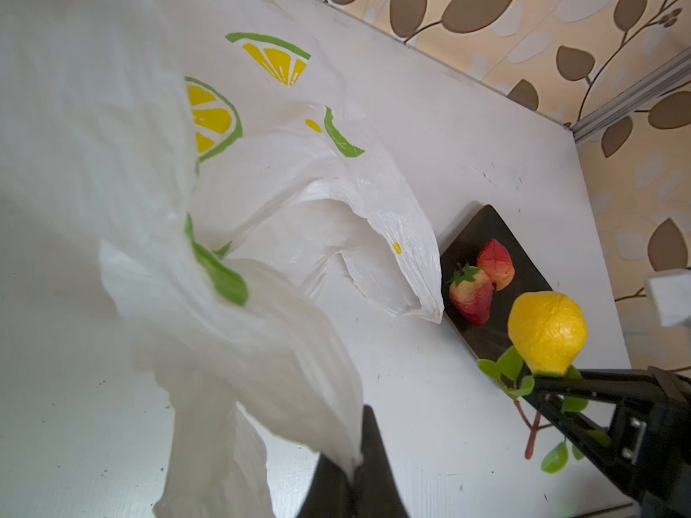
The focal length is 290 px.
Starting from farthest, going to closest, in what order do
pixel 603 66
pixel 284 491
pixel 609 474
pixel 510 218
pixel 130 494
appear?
pixel 603 66
pixel 510 218
pixel 284 491
pixel 130 494
pixel 609 474

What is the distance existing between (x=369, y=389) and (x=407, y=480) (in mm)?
99

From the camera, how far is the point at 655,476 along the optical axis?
0.553ft

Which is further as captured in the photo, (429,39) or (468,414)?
(429,39)

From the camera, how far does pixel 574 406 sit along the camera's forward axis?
0.21 meters

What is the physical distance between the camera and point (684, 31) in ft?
1.67

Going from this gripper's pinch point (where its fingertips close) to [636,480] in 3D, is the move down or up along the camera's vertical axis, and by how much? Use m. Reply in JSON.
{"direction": "down", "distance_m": 0.079}

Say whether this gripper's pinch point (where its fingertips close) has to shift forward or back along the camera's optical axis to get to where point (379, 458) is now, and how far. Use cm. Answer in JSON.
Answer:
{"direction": "back", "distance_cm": 2.4}

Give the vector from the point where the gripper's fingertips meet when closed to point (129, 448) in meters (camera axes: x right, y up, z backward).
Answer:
(-0.177, -0.092, -0.146)

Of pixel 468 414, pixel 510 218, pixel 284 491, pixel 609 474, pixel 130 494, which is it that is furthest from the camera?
pixel 510 218

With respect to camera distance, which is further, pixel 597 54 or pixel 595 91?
pixel 595 91

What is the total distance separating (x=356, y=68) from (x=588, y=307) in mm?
575

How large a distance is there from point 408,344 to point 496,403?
15.2 cm

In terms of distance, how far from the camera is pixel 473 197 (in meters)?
0.48

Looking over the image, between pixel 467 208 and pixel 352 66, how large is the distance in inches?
11.18

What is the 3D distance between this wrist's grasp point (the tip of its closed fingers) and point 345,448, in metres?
0.02

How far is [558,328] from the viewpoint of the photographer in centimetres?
20.8

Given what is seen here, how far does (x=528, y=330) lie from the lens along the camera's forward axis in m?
0.22

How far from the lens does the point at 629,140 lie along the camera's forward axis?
63.6cm

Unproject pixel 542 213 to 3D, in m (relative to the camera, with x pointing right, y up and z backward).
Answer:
(0.384, 0.082, -0.547)

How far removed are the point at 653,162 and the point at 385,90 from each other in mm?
604

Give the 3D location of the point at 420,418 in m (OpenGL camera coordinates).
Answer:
(0.089, -0.177, -0.338)

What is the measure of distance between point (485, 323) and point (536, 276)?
0.14m

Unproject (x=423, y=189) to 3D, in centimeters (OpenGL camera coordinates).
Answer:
(12.3, 10.0, -44.5)

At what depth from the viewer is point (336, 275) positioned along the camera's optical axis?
1.141 feet

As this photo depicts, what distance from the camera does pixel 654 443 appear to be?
16.9 cm
